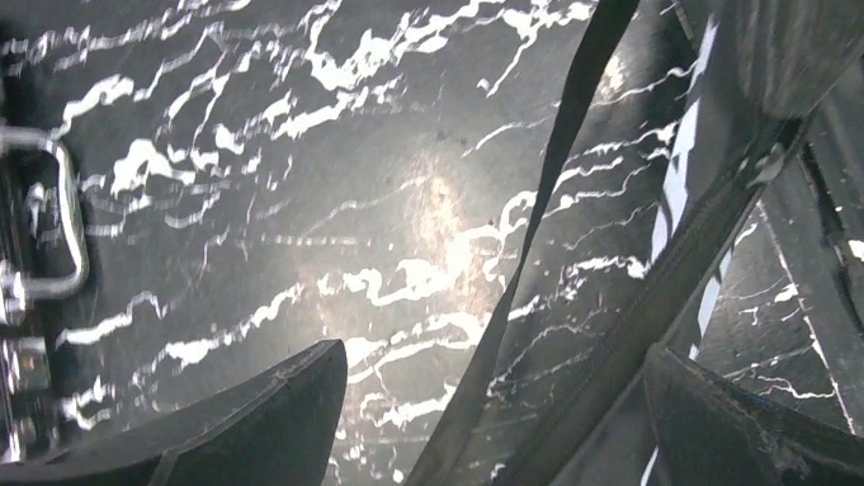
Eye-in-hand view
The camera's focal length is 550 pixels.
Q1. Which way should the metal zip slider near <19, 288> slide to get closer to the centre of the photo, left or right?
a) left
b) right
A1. b

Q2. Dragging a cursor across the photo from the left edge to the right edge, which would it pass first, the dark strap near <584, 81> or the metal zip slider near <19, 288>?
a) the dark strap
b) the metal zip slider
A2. b

